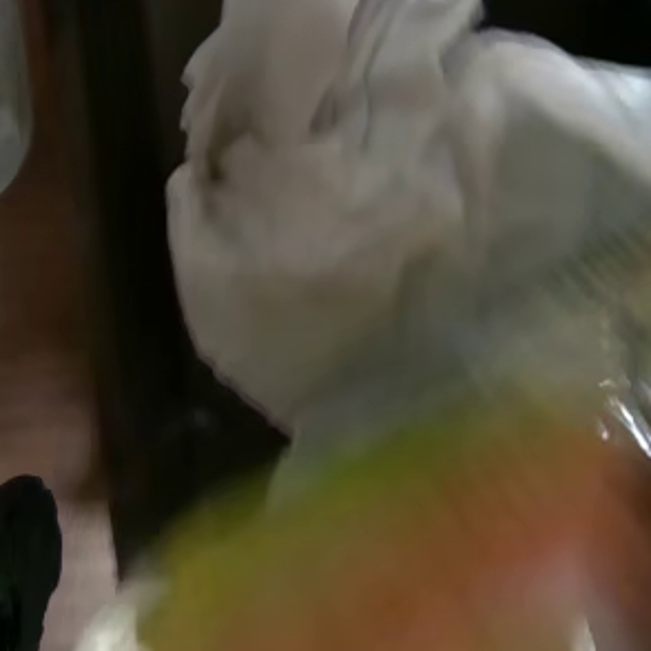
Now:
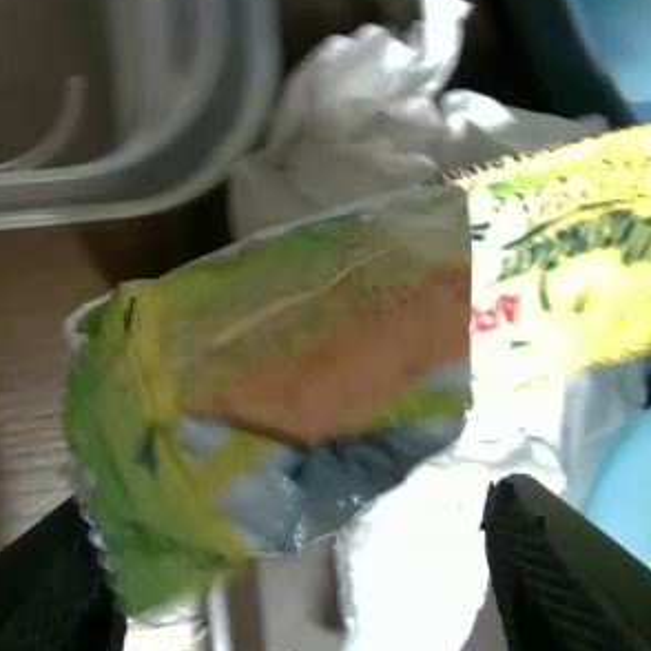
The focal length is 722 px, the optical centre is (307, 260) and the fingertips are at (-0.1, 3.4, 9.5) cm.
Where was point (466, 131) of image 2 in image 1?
[505, 110]
